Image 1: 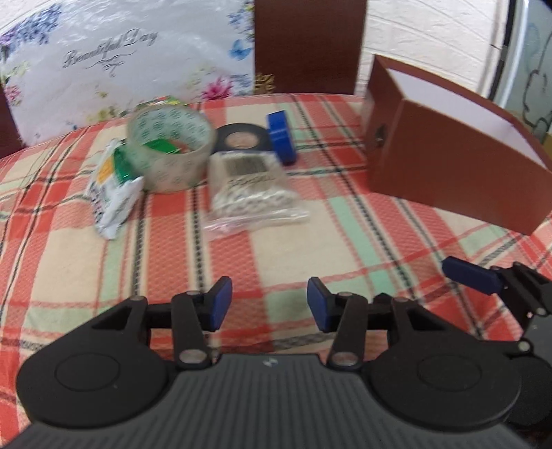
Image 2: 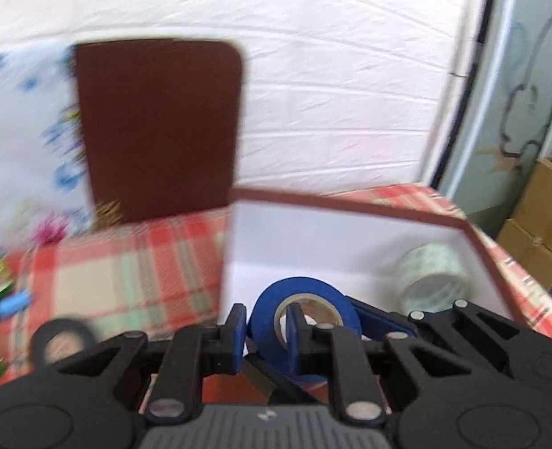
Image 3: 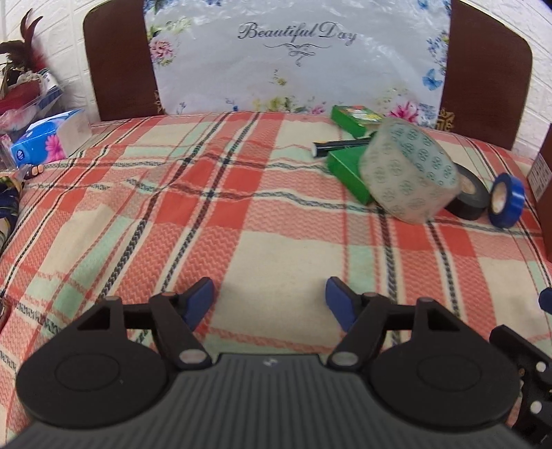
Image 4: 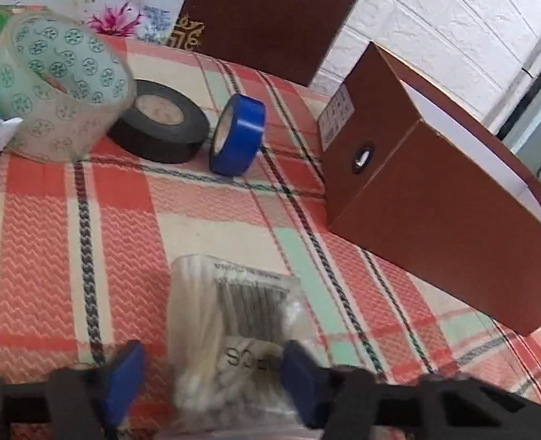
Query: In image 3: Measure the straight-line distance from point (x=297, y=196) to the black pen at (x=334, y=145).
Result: 8.0 cm.
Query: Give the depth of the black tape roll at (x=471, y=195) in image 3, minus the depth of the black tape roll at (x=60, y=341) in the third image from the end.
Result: -4.7 cm.
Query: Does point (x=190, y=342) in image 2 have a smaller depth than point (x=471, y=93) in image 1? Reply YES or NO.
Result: YES.
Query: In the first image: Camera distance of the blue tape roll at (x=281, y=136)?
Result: 22.8 cm.
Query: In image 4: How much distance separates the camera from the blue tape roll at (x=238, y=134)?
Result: 24.3 cm.
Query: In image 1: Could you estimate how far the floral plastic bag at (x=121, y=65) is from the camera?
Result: 29.4 cm.
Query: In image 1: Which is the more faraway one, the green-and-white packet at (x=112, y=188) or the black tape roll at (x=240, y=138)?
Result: The black tape roll.
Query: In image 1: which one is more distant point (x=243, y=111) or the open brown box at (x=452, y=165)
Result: Point (x=243, y=111).
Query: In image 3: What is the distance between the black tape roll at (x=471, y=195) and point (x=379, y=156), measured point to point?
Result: 11.8 cm.
